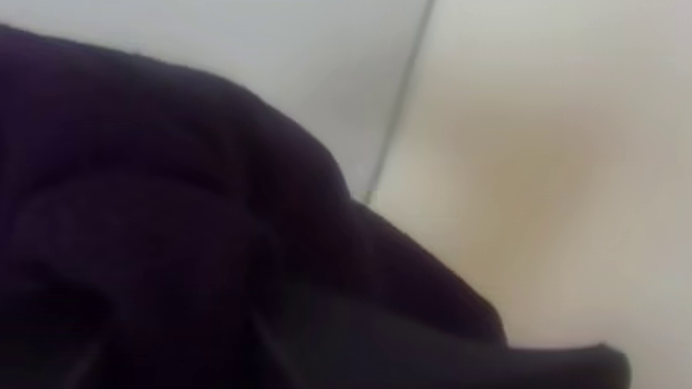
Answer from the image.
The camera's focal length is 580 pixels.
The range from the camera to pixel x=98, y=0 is 39.4 cm.
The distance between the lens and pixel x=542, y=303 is 55.2 cm.
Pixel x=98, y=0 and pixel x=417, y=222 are 41.0 cm apart.
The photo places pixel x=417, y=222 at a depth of 65.1 cm.
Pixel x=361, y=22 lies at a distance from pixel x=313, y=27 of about 5.0 cm.
